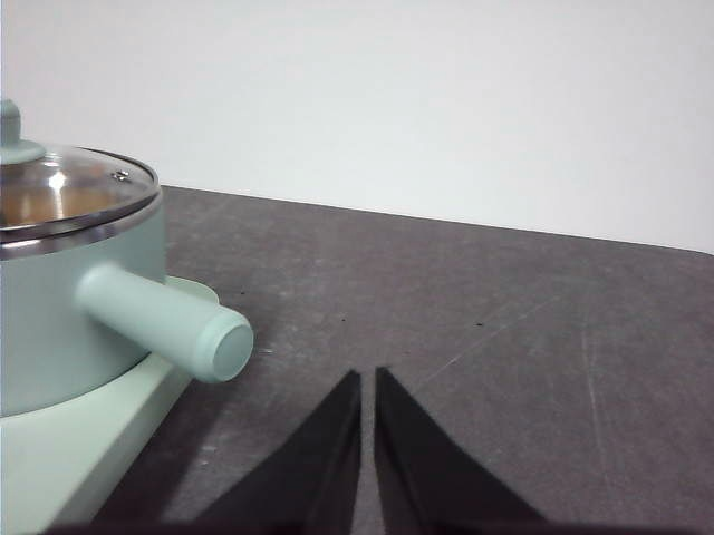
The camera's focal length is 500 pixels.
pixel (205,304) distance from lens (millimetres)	219
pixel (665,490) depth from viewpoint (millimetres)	308
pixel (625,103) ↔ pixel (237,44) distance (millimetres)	514
